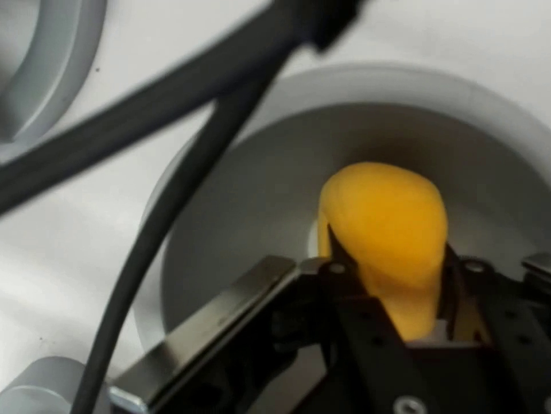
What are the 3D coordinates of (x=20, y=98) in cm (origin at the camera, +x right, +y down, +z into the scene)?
(-7.9, -3.4, 13.8)

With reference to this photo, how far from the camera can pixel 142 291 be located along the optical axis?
15.6cm

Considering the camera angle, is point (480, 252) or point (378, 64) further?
point (480, 252)

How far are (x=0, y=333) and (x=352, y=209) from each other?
0.15 metres

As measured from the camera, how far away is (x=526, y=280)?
0.386 ft

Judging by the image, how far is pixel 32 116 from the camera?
0.457 ft

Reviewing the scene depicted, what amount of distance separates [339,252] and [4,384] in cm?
14.9

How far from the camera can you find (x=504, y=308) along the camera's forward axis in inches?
3.73

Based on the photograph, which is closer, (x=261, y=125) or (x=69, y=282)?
(x=261, y=125)

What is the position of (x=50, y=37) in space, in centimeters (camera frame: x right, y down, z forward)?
(-6.6, -5.0, 13.0)

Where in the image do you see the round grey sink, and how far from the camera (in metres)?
[507,172], 0.127 metres

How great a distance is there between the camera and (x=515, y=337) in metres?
0.09

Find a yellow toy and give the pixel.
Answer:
[386,207]

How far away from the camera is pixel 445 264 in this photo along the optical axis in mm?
131

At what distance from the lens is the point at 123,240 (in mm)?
155

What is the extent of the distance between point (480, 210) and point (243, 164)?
0.08 m

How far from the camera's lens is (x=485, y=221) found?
13.9 cm

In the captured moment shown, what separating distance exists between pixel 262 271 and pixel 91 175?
0.07 metres
